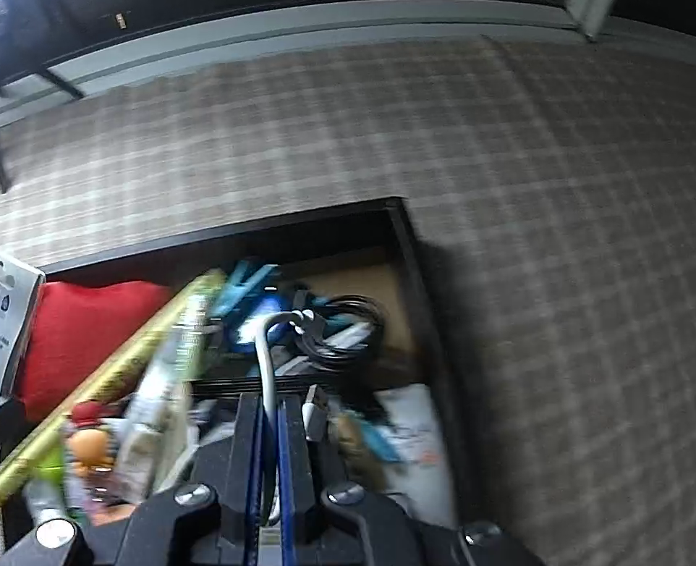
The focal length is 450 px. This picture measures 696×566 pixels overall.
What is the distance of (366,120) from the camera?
405 millimetres

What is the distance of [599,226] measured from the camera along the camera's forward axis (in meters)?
0.367

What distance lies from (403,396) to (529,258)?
0.528ft

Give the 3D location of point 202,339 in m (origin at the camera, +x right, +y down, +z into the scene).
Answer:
(-0.091, 0.035, 0.267)

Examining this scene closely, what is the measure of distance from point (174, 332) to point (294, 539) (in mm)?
220

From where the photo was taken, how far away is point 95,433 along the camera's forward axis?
221 mm

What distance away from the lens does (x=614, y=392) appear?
303 millimetres

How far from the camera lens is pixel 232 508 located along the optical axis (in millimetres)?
74

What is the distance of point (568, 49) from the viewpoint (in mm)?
483

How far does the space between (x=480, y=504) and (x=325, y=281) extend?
19.3cm

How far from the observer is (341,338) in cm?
28.5

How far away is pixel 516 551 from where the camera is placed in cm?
6.4

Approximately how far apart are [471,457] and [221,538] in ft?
0.743

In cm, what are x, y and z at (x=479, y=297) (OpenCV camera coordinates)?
(10.2, 1.0, 33.4)

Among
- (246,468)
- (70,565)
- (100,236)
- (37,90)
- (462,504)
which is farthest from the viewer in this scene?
(37,90)

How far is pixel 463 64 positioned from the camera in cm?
45.1

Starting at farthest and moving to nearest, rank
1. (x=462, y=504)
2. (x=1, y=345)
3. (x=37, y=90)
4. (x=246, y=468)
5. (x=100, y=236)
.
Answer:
(x=37, y=90) → (x=100, y=236) → (x=462, y=504) → (x=1, y=345) → (x=246, y=468)

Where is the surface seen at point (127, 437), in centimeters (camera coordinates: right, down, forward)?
(-12.5, 9.1, 22.5)

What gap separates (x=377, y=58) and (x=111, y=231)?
333 mm

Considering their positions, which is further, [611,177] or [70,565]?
[611,177]

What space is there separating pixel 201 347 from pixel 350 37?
39.8cm

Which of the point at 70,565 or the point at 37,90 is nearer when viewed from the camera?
the point at 70,565

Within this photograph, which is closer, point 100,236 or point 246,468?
point 246,468
